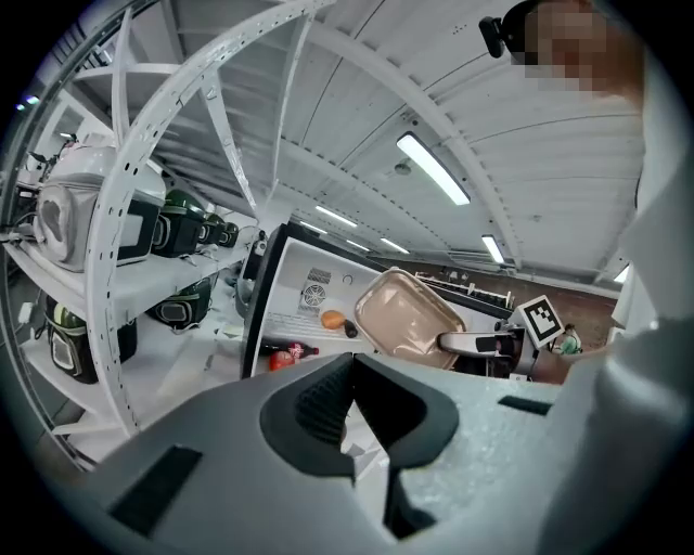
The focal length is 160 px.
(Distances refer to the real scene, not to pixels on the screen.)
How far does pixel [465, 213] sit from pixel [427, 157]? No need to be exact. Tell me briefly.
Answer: About 6ft apart.
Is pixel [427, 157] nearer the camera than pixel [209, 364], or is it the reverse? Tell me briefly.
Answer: Closer: pixel [209, 364]
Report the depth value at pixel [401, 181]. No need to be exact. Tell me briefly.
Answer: Its depth is about 8ft.
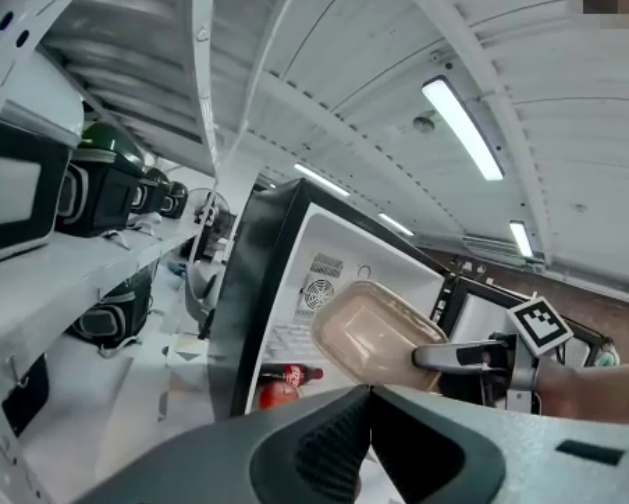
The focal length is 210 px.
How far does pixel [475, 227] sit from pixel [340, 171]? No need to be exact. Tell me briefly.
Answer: About 10ft apart.
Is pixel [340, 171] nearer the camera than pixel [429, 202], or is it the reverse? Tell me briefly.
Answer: Closer: pixel [429, 202]
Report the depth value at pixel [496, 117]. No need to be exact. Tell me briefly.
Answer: Its depth is about 4ft.
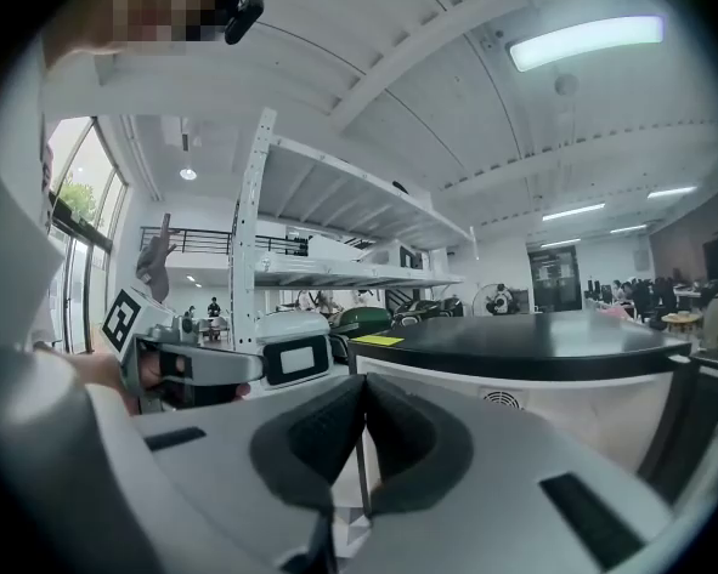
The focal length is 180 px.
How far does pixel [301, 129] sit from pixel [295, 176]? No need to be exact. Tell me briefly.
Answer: About 3ft apart.
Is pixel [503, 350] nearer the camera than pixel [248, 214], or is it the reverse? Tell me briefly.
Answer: Closer: pixel [503, 350]
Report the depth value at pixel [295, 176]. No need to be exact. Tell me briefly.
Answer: Its depth is about 2ft.
